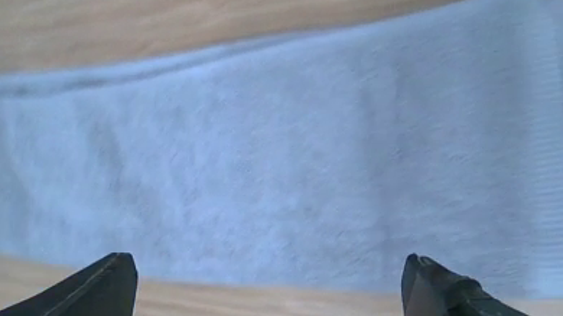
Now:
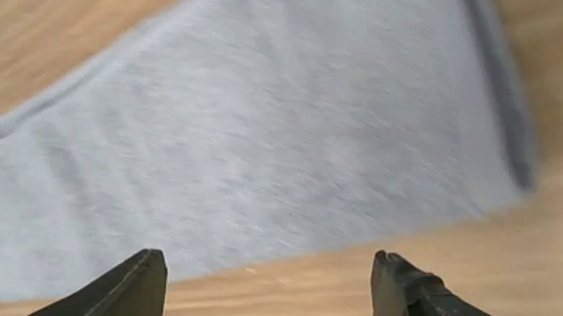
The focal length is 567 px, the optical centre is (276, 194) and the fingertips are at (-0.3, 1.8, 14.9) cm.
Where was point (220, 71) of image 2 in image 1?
[311, 108]
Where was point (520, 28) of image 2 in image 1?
out of view
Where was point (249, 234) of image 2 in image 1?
[292, 261]
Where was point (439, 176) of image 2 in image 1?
[507, 257]
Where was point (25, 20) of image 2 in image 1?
out of view
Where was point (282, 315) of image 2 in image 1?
out of view
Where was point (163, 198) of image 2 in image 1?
[209, 206]
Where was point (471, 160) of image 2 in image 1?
[542, 251]
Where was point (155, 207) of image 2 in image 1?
[196, 211]
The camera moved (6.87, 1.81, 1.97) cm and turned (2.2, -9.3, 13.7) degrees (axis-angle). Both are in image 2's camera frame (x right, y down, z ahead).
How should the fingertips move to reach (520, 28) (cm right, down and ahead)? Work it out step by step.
In image 1: out of view, so can't triangulate
Depth ≈ 18.5 cm
Right of the camera = (x − centre x) × depth / focal length = (520 − 276) × 18.5 / 567 = 8.0 cm
Down from the camera = (y − centre y) × depth / focal length = (28 − 194) × 18.5 / 567 = -5.4 cm
Offset = (right, down, depth) − fingertips = (8.0, -5.4, 18.5) − (-0.3, 1.8, 14.9) = (8.3, -7.2, 3.6) cm
Is that point where the fingertips would close? no
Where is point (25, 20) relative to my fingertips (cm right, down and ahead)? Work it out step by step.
In image 1: out of view, so can't triangulate
Depth ≈ 33.5 cm
Right of the camera ≈ -15.0 cm
Down from the camera ≈ -10.3 cm
Offset = (right, down, depth) − fingertips = (-15.0, -10.3, 33.5) − (-0.3, 1.8, 14.9) = (-14.7, -12.1, 18.6) cm
Is that point where the fingertips would close? no
